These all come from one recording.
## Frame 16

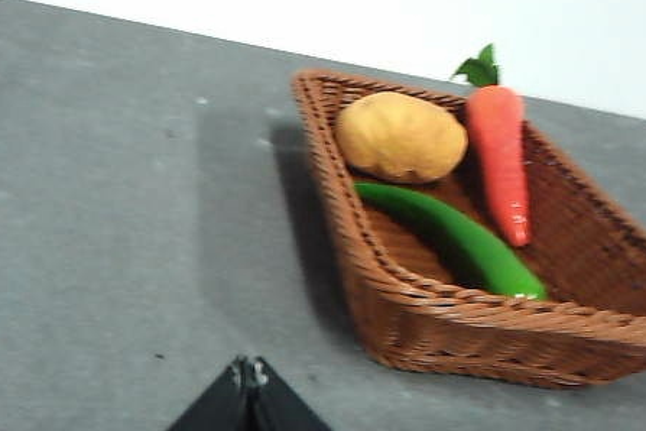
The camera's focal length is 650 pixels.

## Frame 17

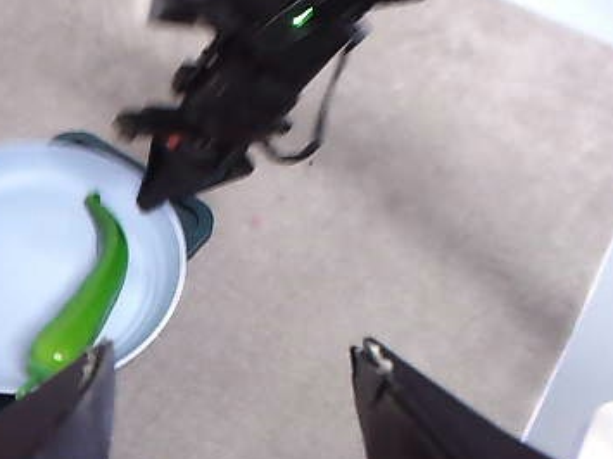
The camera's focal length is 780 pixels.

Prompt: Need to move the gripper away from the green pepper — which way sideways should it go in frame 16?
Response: left

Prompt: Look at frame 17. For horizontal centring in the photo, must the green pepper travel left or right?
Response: right

